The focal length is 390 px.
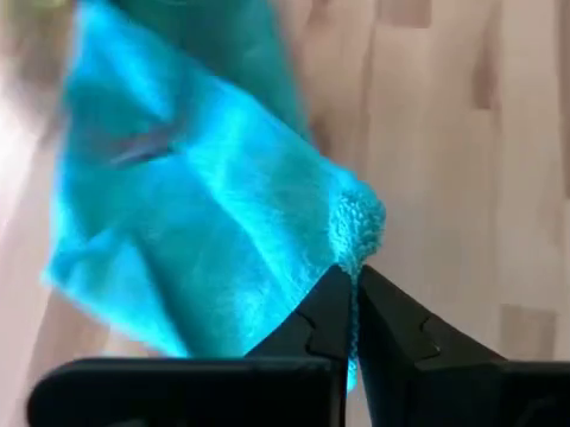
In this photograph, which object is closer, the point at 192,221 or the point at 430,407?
the point at 430,407

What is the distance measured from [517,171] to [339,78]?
13.4cm

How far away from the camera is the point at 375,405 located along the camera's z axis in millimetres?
80

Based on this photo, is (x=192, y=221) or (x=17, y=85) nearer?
(x=192, y=221)

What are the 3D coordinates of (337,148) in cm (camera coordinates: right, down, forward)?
(3.5, -4.3, 25.2)

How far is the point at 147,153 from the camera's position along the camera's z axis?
26.2 centimetres

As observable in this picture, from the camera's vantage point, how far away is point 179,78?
0.874ft

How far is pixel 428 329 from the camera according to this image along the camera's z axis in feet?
0.218

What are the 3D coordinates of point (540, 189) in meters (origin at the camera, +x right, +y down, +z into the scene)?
(0.161, -0.015, 0.226)

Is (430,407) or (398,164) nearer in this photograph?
(430,407)

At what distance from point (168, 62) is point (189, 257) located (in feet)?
0.445

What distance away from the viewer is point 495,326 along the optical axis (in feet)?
0.678

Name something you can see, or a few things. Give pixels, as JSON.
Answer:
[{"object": "teal towel", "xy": [354, 242]}]

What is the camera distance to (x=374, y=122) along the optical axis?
10.04 inches

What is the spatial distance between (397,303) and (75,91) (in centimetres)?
28.7

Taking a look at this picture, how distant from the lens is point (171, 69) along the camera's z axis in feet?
0.880

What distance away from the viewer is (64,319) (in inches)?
9.54

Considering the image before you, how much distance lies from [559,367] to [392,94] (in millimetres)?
251
